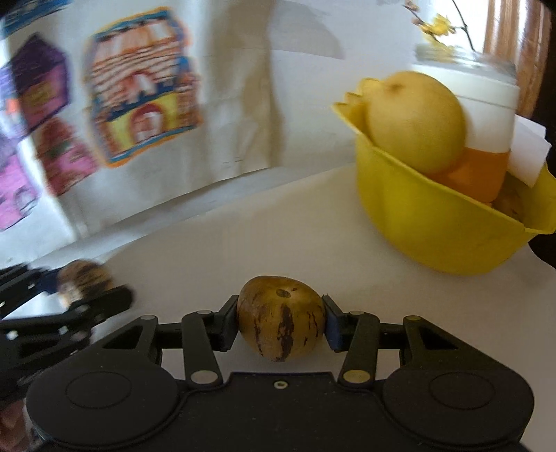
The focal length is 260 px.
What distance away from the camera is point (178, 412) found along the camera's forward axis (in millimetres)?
43

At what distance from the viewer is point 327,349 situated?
15.0 centimetres

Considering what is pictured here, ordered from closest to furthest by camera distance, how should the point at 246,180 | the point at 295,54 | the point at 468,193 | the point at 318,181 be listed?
1. the point at 468,193
2. the point at 295,54
3. the point at 246,180
4. the point at 318,181

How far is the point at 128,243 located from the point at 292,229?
15.2 cm

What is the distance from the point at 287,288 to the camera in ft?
0.396

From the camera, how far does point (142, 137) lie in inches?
6.27

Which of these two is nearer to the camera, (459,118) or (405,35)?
(459,118)

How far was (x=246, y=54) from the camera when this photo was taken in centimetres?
15.6

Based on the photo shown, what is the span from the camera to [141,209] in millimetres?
196

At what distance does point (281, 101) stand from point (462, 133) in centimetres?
15.4

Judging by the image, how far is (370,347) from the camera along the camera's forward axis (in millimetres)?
69

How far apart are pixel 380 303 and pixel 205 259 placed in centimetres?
13.9

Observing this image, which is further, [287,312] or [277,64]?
[277,64]

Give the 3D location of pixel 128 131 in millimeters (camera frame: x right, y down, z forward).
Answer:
(-109, -77, 150)

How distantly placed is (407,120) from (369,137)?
0.130 ft

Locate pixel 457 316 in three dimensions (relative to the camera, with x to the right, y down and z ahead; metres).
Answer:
(0.135, 0.059, 0.159)

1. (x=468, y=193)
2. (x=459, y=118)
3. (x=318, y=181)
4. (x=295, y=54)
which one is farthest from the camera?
(x=318, y=181)

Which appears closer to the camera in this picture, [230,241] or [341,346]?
[341,346]

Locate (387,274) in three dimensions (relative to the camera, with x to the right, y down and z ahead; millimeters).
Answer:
(82, 27, 188)

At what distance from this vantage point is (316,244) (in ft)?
0.689

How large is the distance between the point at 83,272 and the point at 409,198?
221mm

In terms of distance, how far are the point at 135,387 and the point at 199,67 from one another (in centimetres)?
18.6

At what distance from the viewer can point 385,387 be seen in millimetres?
50
